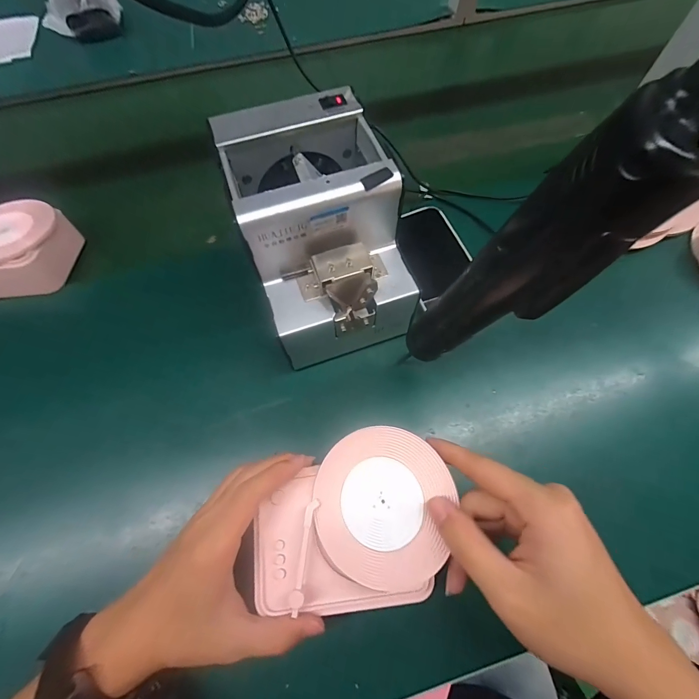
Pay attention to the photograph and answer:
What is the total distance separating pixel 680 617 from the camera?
649mm

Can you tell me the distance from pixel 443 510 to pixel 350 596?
98 millimetres

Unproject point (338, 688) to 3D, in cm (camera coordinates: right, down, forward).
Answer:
(-0.8, 25.1, 25.1)

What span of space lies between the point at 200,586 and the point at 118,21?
0.848 metres

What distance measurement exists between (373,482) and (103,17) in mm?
843

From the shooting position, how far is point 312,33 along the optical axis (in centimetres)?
63.7

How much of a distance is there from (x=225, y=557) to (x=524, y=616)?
6.96 inches

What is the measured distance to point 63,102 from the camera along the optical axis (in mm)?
529

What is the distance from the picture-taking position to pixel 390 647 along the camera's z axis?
0.262 m

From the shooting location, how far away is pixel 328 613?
23.4 cm

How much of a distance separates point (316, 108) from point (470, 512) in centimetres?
32.5

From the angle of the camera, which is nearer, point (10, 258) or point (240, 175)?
point (240, 175)

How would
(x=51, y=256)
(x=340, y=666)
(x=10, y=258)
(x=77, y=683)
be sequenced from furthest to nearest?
1. (x=51, y=256)
2. (x=10, y=258)
3. (x=340, y=666)
4. (x=77, y=683)

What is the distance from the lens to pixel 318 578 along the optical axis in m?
0.242

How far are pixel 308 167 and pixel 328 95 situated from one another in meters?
0.064

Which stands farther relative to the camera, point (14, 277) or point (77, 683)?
point (14, 277)

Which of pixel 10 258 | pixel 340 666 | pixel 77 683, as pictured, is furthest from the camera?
pixel 10 258

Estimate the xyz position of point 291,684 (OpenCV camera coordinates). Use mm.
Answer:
(-43, 248, 251)

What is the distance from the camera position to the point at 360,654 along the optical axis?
0.852ft

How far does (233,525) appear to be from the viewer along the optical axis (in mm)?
225

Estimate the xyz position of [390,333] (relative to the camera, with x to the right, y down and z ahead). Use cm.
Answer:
(4.1, -1.6, 33.5)

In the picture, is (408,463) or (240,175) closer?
(408,463)

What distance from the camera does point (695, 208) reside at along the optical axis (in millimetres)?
389
